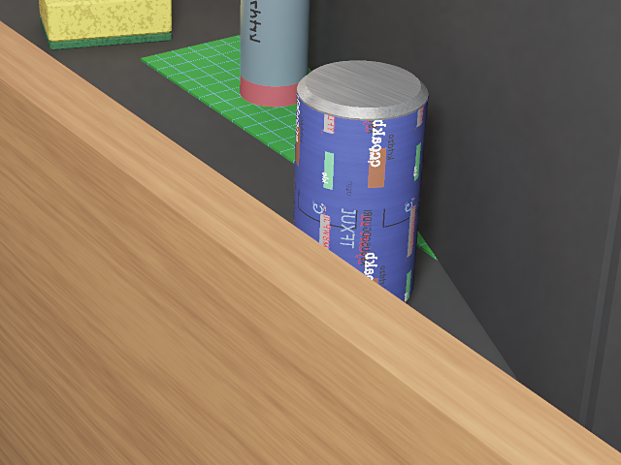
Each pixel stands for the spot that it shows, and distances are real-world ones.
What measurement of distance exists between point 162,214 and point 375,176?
362 mm

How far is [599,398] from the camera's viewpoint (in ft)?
2.119

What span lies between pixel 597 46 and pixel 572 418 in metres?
0.172

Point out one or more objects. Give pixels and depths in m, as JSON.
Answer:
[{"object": "sponge", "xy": [105, 22], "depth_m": 1.070}]

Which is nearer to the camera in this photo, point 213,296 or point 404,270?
point 213,296

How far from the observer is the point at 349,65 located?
2.477 ft

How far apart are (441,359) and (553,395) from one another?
1.261ft

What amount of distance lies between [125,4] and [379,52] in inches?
10.21

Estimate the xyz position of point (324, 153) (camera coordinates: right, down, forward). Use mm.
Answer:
(7, -39, 725)

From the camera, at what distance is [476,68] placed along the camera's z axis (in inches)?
28.90

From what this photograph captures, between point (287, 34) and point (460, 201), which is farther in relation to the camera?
point (287, 34)

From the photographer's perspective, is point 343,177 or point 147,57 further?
point 147,57

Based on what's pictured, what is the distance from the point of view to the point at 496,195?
28.61 inches

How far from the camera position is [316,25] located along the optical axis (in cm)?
102.0

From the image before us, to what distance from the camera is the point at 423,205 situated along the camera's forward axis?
83.7cm

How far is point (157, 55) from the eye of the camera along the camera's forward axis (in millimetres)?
1063

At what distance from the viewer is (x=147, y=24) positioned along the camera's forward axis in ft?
3.544

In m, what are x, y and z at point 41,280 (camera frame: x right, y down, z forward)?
(-0.082, 0.015, 0.449)
